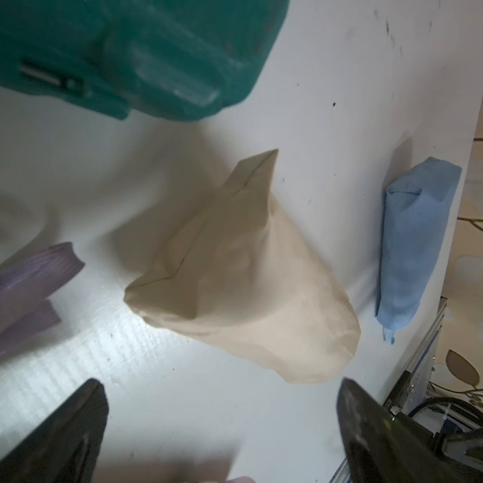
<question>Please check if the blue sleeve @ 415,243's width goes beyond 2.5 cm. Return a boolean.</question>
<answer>true</answer>
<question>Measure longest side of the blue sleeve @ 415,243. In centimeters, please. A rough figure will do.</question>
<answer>18 cm</answer>
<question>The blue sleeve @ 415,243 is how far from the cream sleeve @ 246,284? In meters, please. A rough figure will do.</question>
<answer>0.23 m</answer>
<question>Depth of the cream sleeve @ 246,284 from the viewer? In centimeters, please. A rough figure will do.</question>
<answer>10 cm</answer>
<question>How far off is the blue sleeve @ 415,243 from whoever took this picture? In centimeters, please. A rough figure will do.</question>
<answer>25 cm</answer>
